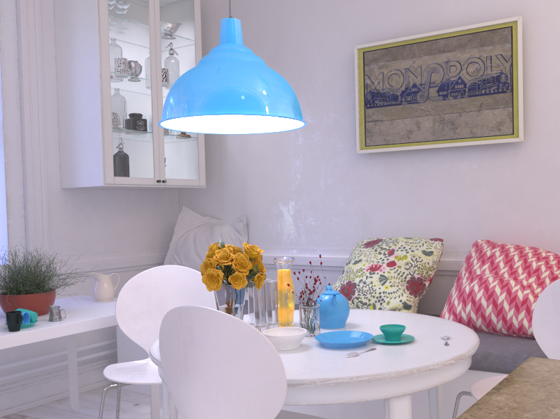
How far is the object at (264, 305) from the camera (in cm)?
231.4
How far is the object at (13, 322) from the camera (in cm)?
245.5
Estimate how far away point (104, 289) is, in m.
3.196
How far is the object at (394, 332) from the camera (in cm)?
207.8
